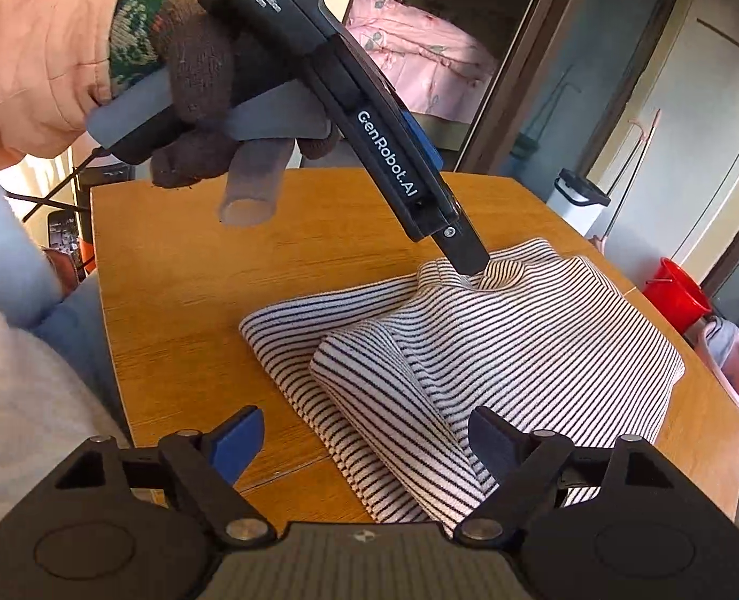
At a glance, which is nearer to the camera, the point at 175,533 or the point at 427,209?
the point at 175,533

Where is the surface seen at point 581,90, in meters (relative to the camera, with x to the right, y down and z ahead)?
(1.069, -1.074, 1.599)

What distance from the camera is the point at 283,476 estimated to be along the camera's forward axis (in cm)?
15.9

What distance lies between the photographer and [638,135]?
1519mm

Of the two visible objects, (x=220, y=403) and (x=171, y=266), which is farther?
(x=171, y=266)

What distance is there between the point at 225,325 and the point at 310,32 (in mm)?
156

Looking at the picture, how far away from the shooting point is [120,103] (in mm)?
139

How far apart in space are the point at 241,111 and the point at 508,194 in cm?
46.6

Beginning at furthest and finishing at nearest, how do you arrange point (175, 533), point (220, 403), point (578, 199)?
point (578, 199), point (220, 403), point (175, 533)

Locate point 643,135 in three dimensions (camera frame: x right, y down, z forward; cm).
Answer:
(125.5, -77.5, 139.4)

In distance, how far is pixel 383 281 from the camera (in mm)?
274

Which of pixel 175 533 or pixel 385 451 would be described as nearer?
pixel 175 533

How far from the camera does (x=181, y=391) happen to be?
0.566ft

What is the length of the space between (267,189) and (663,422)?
0.357 m

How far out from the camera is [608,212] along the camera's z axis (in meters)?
1.706

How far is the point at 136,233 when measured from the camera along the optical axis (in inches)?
9.42

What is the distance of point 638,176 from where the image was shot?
1.606 meters

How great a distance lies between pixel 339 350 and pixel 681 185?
6.790 feet

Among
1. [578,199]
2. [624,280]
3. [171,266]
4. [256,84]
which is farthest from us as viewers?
[578,199]

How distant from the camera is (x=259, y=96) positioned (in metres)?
0.150

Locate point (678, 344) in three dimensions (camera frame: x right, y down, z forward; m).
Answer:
(0.400, 0.051, 0.396)

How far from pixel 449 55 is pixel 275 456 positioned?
1819 mm

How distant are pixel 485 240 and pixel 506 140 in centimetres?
114.8
